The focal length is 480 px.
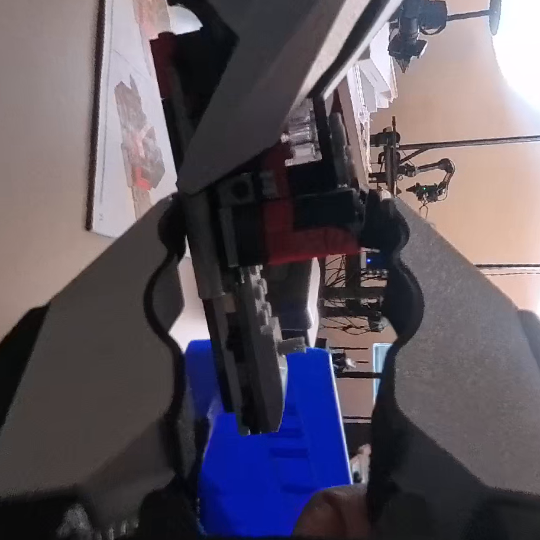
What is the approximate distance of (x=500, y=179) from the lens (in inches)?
153.59

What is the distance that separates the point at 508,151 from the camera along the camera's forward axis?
392.6cm

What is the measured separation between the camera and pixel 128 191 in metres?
0.25

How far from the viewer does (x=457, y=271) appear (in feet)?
0.34

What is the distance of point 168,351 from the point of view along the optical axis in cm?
8.4

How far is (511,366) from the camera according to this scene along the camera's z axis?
8.0 centimetres

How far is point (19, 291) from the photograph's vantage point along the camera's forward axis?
0.607 ft

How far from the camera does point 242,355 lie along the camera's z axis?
138 millimetres
